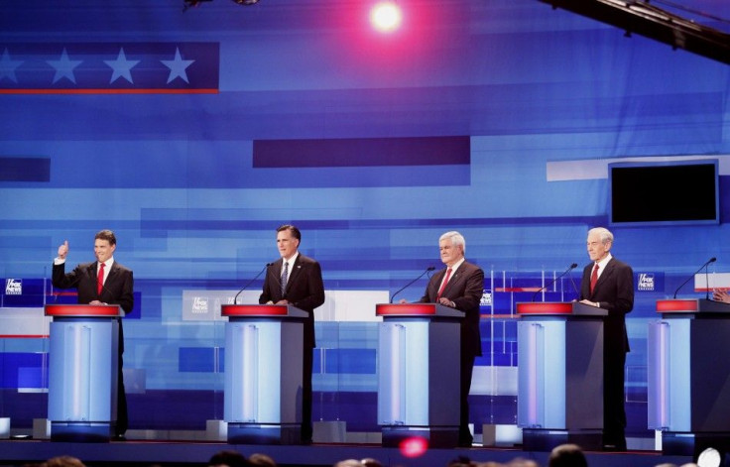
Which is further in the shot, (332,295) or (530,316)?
(332,295)

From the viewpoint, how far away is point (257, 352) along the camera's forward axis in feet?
58.2

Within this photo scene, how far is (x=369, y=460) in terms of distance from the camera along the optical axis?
388 inches

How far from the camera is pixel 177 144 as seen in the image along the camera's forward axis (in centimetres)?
2292

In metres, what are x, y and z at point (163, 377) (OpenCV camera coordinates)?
(-1.83, 1.30, 22.61)

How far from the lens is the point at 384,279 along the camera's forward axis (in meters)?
22.2

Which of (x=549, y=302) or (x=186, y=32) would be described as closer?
(x=549, y=302)

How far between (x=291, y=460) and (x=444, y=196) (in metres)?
5.10

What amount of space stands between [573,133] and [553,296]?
1438 millimetres

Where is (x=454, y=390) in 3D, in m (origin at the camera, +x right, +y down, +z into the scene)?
(0.64, 1.11, 17.75)

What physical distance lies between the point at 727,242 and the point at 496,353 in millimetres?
2312

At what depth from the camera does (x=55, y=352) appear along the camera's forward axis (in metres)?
18.3

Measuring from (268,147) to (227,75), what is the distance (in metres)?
0.79

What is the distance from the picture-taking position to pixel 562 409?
1717 cm

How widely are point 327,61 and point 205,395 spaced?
3.21 metres

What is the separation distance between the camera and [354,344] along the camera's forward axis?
72.6ft

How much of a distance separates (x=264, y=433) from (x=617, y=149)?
5.12 m

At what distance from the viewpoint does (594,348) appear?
1750 cm

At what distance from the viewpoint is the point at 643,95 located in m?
21.2

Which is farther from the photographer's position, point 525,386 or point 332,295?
point 332,295

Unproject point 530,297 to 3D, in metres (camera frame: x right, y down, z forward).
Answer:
(1.41, 0.55, 21.37)
